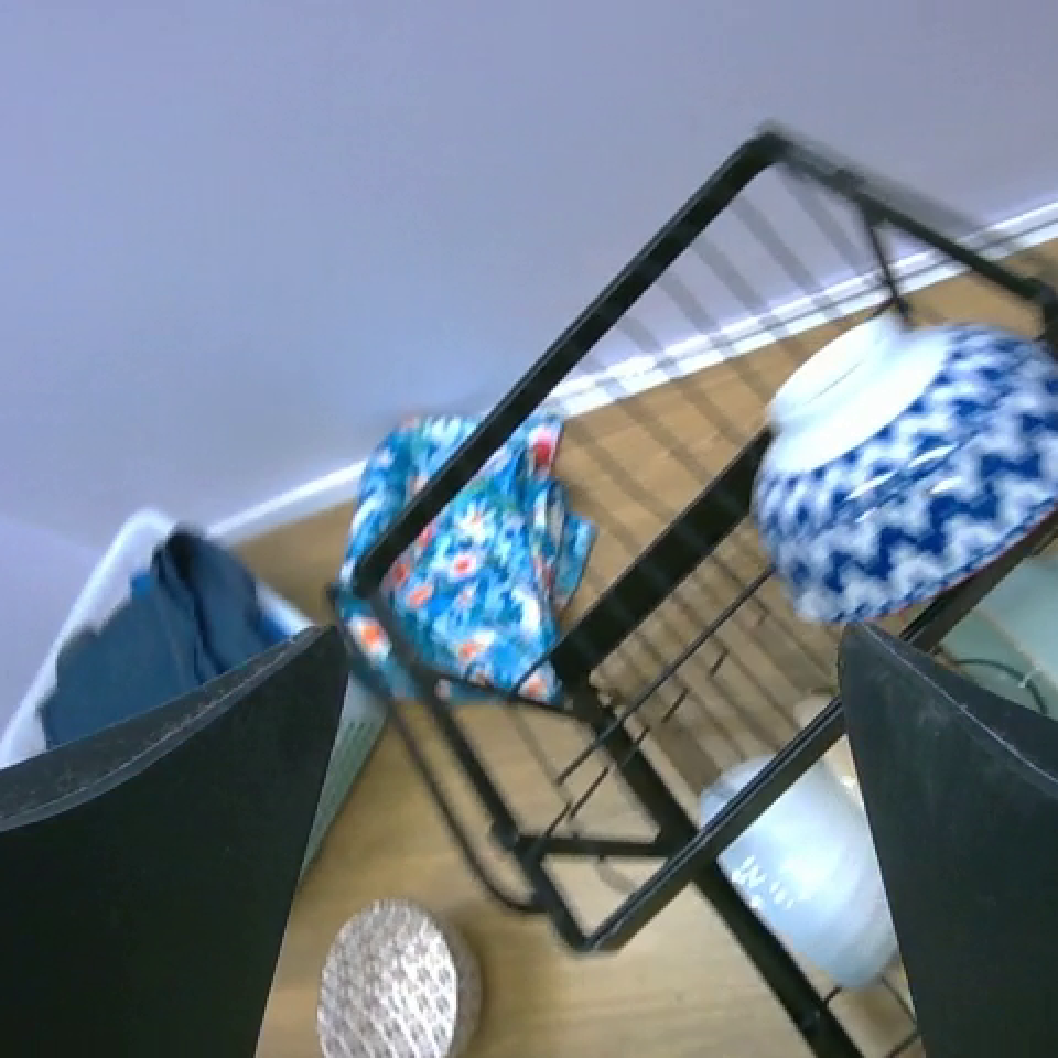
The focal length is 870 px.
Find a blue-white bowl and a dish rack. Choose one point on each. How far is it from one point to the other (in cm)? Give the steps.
Blue-white bowl: pixel (929, 441), depth ≈ 23.4 cm
Dish rack: pixel (684, 660), depth ≈ 55.5 cm
Gap in the image plane ≈ 11.4 cm
Depth gap = 55.5 - 23.4 = 32.1 cm
Straight-line distance = sqrt(gap in the image plane^2 + depth gap^2) = sqrt(11.4^2 + 32.1^2) = 34.1 cm
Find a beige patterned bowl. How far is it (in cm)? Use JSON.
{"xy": [400, 997], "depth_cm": 56.9}
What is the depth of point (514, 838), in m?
0.31
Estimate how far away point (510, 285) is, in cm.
61.1
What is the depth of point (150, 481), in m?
0.81
